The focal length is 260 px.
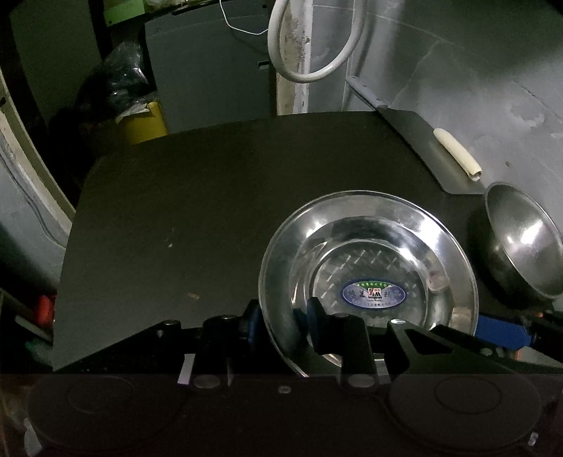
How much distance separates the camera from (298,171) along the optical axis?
0.844ft

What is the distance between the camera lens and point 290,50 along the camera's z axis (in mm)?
458

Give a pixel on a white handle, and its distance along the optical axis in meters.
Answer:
(457, 155), 0.269 meters

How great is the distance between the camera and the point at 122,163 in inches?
10.64

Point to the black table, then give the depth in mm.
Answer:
(211, 211), 226 mm

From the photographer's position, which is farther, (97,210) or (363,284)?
(97,210)

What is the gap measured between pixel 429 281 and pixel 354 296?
61mm

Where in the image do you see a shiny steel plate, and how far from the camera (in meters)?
(369, 260), 0.183 meters

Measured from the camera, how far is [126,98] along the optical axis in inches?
41.35

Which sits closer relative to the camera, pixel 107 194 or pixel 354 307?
pixel 354 307

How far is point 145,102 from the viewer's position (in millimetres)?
1116

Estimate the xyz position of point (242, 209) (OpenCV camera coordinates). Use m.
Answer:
(-0.036, -0.027, 0.227)

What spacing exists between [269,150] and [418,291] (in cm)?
20.6

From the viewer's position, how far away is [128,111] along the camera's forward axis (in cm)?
109.2

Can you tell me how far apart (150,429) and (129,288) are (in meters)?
0.171

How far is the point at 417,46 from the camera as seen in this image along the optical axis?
27.8 cm

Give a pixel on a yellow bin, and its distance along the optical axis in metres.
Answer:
(144, 123), 1.198 metres

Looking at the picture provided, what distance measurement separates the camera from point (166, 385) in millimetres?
54

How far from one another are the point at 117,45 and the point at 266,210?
5.566ft

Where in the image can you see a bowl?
[521,246]

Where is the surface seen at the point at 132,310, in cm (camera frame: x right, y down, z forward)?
(-11.5, 5.4, 17.1)

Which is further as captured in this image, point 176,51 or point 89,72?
point 89,72
